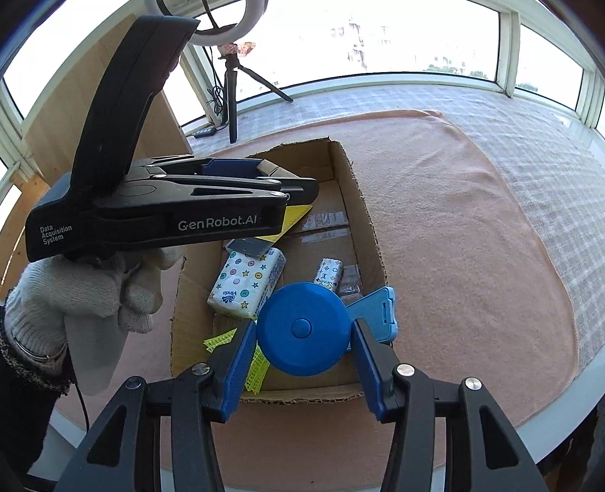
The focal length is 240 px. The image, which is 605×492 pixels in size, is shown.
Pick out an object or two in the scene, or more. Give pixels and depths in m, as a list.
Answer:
- pink cloth (455, 227): 0.232 m
- blue phone stand (376, 309): 0.146 m
- round blue tape measure (304, 329): 0.110 m

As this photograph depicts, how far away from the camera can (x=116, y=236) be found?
0.068m

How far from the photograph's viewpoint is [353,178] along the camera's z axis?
0.698ft

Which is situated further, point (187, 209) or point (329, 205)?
point (329, 205)

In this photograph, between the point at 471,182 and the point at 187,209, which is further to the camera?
the point at 471,182

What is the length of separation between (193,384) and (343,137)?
1.281ft

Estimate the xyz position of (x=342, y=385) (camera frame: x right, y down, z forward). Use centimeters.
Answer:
(3.4, 11.7, 17.2)

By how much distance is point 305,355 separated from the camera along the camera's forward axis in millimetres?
105

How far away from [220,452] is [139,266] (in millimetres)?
195

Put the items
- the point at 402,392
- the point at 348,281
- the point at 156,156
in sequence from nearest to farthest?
the point at 402,392
the point at 348,281
the point at 156,156

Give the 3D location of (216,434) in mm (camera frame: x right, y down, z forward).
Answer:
(-86, 183, 167)

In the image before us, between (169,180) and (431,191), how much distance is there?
11.24 inches

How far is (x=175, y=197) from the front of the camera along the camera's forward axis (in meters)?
0.081

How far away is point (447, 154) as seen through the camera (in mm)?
297

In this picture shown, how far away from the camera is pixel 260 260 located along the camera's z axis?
0.225m

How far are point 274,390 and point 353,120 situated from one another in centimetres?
43.6

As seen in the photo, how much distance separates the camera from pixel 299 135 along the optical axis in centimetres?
39.4

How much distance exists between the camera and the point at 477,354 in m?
0.157
